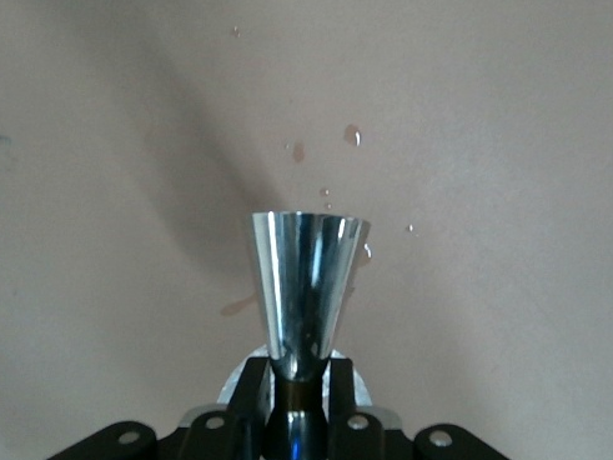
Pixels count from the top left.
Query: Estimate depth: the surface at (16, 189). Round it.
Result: 33 cm
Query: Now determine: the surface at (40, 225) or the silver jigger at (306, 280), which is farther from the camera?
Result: The surface at (40, 225)
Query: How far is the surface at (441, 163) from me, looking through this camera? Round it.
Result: 32 cm
